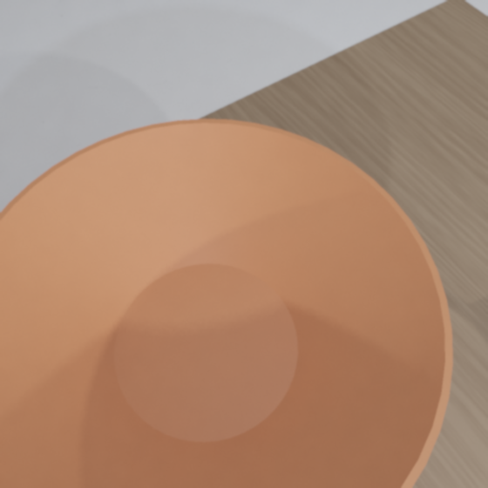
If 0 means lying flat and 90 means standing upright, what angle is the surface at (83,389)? 41°.
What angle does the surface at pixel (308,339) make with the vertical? 50°.
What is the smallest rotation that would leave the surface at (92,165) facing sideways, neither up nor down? 36°.
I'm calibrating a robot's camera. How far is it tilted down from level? 60°.
